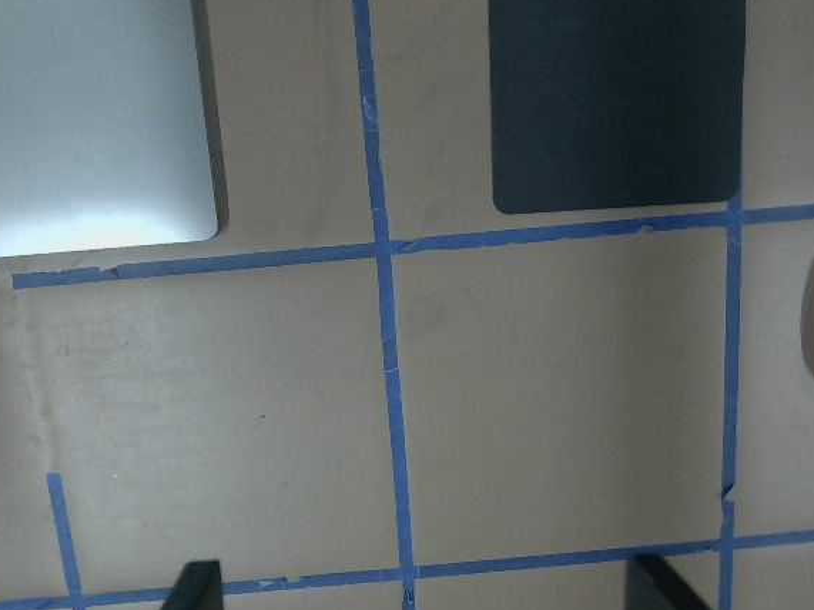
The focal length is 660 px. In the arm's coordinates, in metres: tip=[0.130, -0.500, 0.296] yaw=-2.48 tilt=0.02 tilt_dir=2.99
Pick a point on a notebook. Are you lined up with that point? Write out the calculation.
Notebook: pixel (54, 120)
Where the gripper would land: (383, 363)
Offset right in the image: about -0.206 m
Offset up in the image: about 0.165 m
Image right, in the arm's axes = (cos(yaw), sin(yaw)) = (cos(-2.48), sin(-2.48)) = (-0.789, -0.614)
Image up, in the arm's axes = (-sin(yaw), cos(yaw)) = (0.614, -0.789)
Move = offset right * image right + offset up * image up = -0.206 * (-0.789, -0.614) + 0.165 * (0.614, -0.789) = (0.264, -0.004) m
Target = tip + move = (0.130, -0.500) + (0.264, -0.004) = (0.394, -0.504) m
Length of the move = sqrt(0.264^2 + (-0.004)^2) = 0.264 m
Lined up (within 0.02 m)? 0.264 >= 0.02, so no
